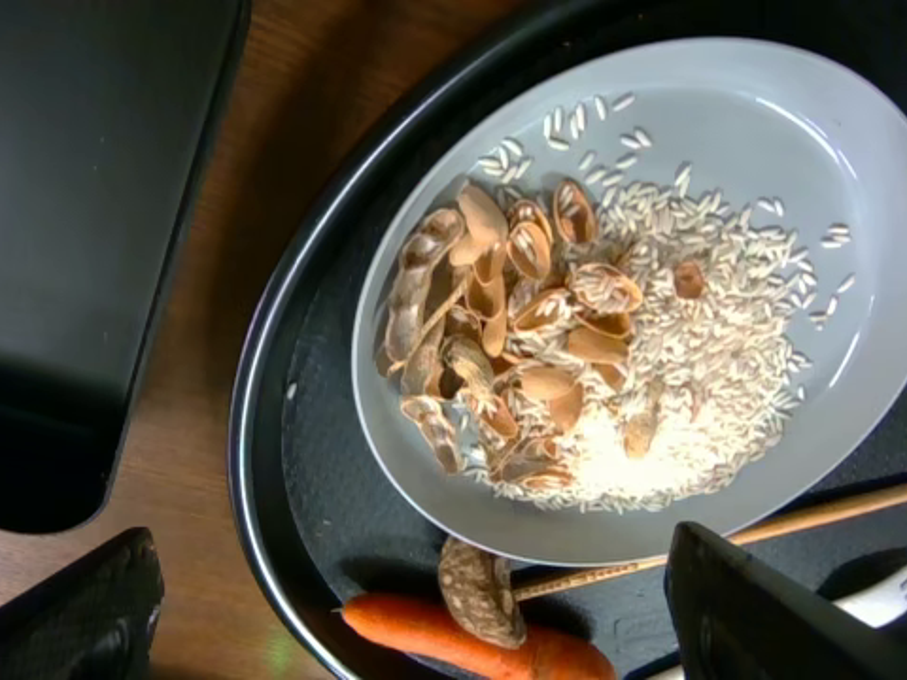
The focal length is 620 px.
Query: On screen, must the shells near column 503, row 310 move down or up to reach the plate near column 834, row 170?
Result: up
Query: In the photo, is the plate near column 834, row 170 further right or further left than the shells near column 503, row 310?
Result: right
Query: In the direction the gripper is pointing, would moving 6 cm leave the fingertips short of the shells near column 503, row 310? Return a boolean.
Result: true
